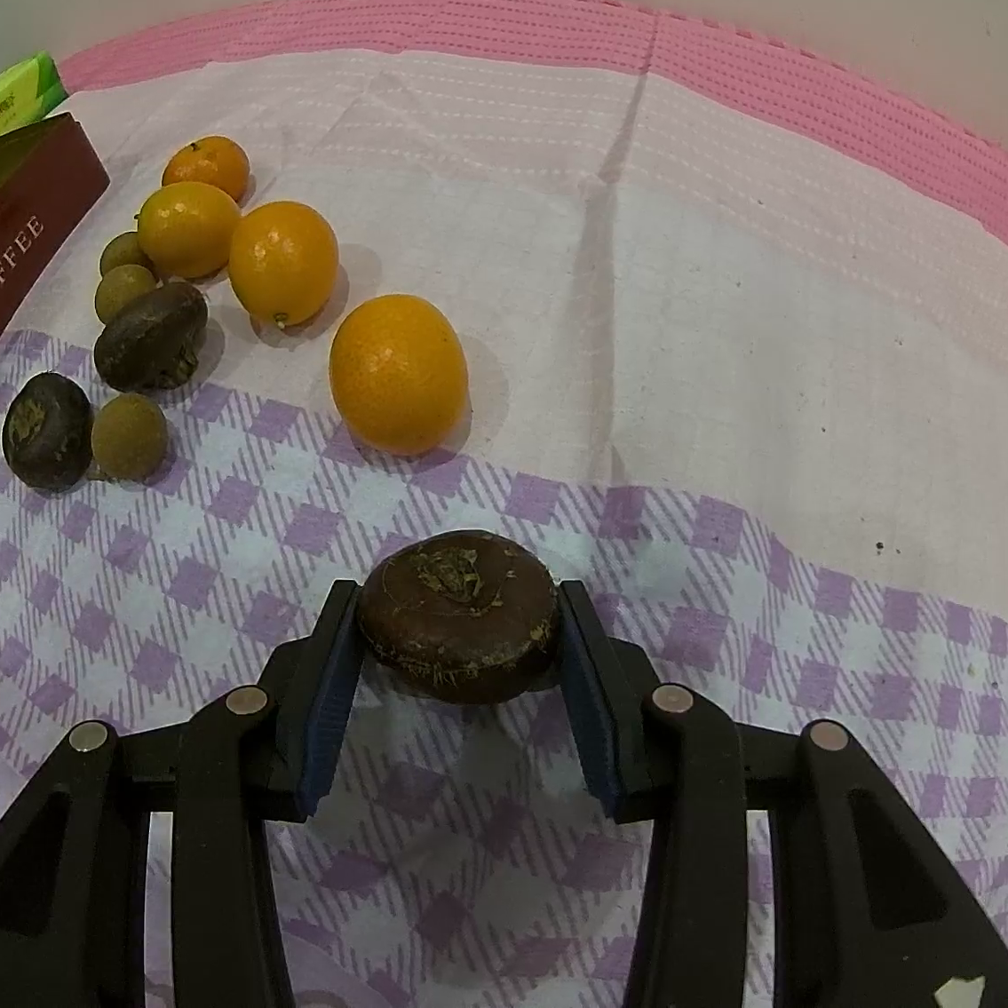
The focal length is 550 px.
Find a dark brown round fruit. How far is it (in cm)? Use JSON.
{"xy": [47, 420], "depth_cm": 13.5}
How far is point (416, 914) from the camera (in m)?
0.090
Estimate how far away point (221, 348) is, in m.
0.167
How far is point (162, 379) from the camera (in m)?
0.156
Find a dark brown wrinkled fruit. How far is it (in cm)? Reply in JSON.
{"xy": [461, 608], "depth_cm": 9.9}
